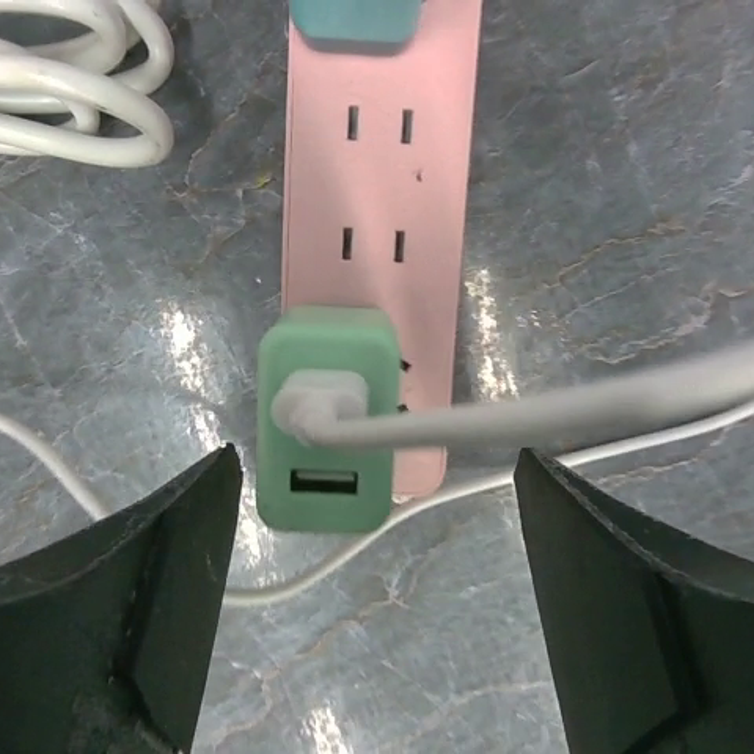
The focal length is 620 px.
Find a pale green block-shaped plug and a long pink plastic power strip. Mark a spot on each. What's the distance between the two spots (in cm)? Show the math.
Pale green block-shaped plug: pixel (311, 487), depth ≈ 11.9 cm
Long pink plastic power strip: pixel (380, 124), depth ≈ 14.3 cm
Gap in the image plane ≈ 8.2 cm
Depth gap = 14.3 - 11.9 = 2.4 cm
Distance = √(gap in the image plane² + depth gap²) = √(8.2² + 2.4²) = 8.5 cm
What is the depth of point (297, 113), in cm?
14.3
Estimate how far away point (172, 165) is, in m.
0.17
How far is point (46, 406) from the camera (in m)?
0.18
